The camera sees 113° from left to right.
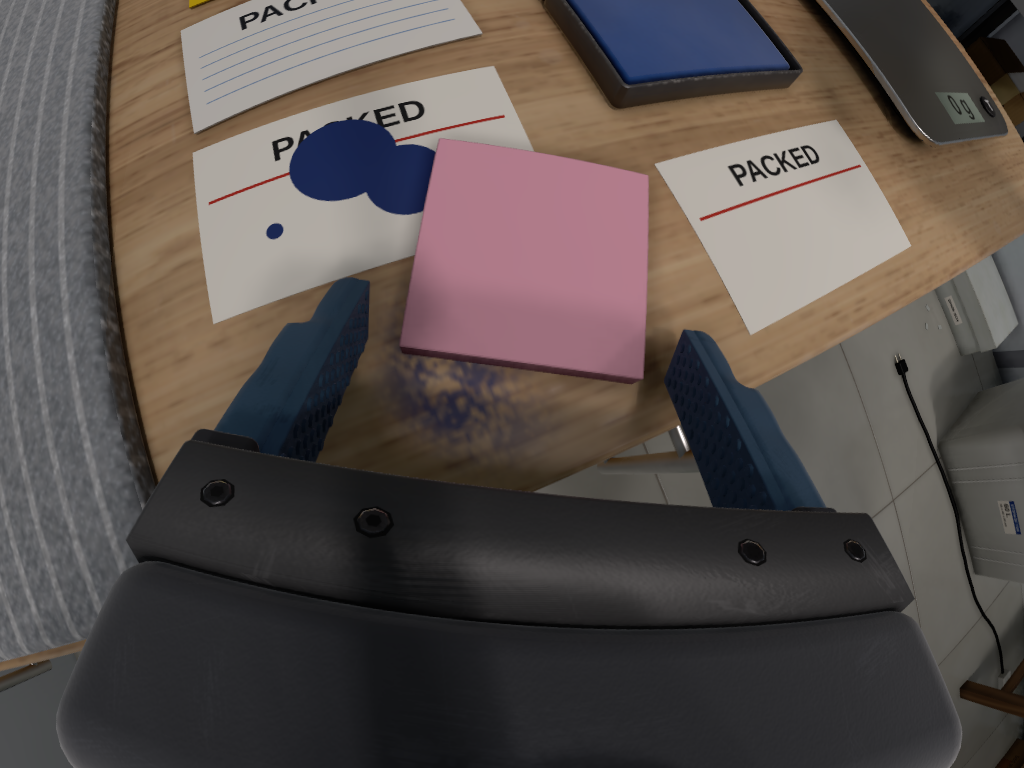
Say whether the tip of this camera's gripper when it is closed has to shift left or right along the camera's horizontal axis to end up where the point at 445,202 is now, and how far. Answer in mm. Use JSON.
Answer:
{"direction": "left", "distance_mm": 26}

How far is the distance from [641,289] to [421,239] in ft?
0.239

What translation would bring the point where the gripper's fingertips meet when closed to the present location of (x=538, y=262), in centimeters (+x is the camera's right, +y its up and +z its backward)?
(0.4, 2.3, -0.9)

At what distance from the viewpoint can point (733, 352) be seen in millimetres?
176

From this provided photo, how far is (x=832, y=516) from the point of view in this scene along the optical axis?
7.2cm

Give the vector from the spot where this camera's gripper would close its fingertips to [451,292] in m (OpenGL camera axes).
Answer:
(-0.023, 0.013, -0.004)

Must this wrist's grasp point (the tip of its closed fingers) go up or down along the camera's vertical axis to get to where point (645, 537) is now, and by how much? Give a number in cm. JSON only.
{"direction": "down", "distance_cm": 3.5}

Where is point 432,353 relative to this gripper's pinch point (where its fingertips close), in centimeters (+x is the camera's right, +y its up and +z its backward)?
(-2.8, -0.6, -0.4)

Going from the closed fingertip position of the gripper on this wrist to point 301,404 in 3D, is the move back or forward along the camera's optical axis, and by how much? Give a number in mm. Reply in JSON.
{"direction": "back", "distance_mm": 58}

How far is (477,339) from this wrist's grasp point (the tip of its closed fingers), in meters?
0.015

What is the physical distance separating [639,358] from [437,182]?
0.287 feet

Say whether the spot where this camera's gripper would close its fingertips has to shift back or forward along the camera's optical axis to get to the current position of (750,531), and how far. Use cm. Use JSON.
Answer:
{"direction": "back", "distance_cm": 8.5}

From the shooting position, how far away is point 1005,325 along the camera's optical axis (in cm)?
105.0

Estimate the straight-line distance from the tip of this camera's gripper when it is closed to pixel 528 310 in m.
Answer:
0.010

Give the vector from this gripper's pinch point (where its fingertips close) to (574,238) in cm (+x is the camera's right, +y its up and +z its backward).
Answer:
(1.6, 3.2, -1.2)

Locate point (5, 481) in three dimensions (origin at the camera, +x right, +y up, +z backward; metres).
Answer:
(-0.178, -0.034, -0.117)

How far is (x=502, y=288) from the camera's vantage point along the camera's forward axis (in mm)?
158

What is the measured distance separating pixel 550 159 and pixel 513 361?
74mm

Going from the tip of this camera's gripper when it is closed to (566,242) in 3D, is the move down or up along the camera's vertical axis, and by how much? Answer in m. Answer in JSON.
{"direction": "up", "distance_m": 0.031}

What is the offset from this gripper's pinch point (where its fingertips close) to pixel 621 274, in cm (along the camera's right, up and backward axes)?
(3.2, 2.0, -1.2)
